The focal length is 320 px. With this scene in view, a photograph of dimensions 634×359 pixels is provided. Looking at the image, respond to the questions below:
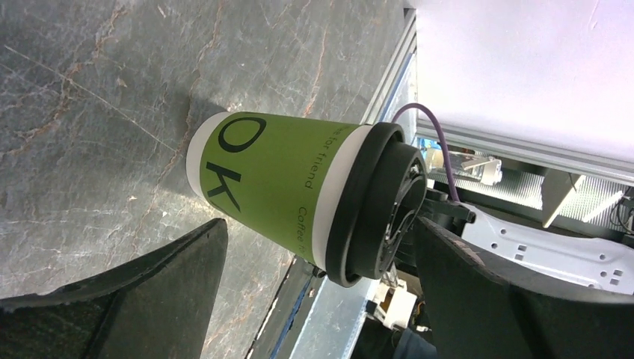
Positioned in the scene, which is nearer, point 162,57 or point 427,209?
point 162,57

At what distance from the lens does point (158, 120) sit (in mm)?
167

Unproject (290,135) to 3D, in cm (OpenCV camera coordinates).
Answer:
(-1.6, -2.2, 15.9)

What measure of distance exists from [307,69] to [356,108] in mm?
134

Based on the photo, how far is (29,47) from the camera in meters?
0.115

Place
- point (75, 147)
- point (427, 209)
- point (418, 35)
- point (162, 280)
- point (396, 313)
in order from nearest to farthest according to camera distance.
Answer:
point (162, 280)
point (75, 147)
point (427, 209)
point (418, 35)
point (396, 313)

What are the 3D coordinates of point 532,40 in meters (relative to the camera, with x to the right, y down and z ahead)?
(0.305, -0.203, 0.464)

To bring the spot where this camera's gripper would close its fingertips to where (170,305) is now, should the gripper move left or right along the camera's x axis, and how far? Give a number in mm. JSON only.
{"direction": "left", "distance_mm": 42}

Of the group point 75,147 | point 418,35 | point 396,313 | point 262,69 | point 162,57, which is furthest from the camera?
point 396,313

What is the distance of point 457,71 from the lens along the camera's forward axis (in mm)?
572

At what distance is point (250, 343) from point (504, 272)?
311mm

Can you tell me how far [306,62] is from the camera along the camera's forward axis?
0.903 ft

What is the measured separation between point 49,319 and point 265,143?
0.387ft

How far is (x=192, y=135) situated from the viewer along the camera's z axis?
19.0cm

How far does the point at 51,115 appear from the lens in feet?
0.412

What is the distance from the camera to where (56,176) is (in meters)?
0.133

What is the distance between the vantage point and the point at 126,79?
147mm

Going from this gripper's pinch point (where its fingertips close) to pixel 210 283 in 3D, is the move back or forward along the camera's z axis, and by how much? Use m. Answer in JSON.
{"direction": "back", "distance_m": 0.025}

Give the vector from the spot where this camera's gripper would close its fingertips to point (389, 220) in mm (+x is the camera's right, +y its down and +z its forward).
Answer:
(29, -2, -16)

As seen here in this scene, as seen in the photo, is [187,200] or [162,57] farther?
[187,200]

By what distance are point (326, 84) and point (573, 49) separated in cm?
38.4

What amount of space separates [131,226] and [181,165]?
4.3 cm

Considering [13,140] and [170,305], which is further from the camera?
[13,140]

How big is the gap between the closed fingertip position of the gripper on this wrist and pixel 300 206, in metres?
0.013

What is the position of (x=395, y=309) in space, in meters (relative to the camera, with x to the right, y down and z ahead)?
(0.235, 0.410, 1.028)

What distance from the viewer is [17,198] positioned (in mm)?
124

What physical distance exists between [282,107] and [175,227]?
0.125 meters
